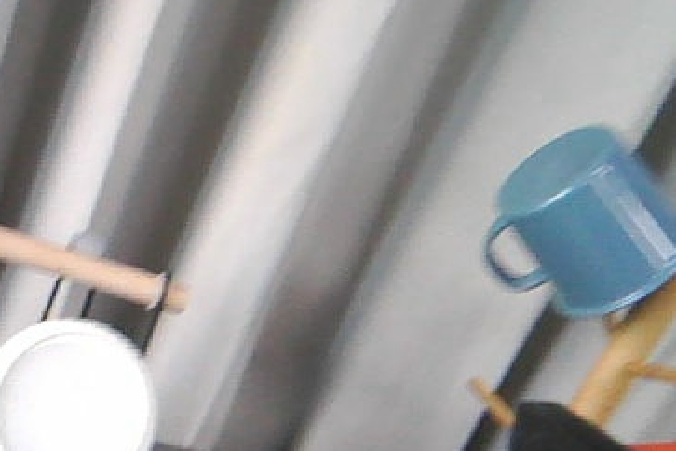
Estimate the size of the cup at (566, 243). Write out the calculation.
Physical size ≈ 9.5 cm
Edges: (512, 287), (650, 176)
Apparent size = √((650 − 512)² + (287 − 176)²) = 177 px
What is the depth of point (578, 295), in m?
0.461
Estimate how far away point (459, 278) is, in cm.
60.8
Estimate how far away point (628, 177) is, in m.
0.428
